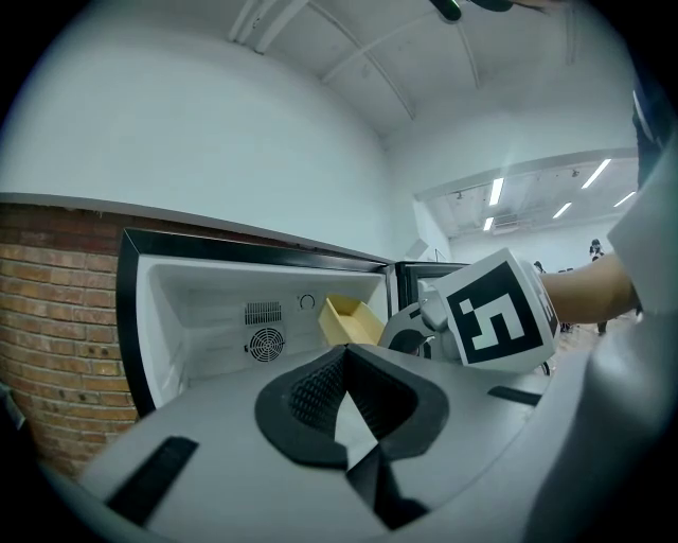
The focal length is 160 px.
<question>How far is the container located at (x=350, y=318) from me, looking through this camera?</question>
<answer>10.8 in</answer>
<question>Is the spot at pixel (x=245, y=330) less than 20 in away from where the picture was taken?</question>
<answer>yep</answer>
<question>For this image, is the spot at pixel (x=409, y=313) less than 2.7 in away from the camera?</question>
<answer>nope</answer>
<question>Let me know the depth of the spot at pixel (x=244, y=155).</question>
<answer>21.7 in</answer>
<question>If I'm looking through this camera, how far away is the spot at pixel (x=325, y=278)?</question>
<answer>9.8 in</answer>
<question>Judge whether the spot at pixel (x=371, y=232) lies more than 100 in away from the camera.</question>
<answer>nope</answer>
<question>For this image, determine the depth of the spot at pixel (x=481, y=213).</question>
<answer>136.9 in</answer>
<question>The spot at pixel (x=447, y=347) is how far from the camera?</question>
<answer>4.6 in</answer>
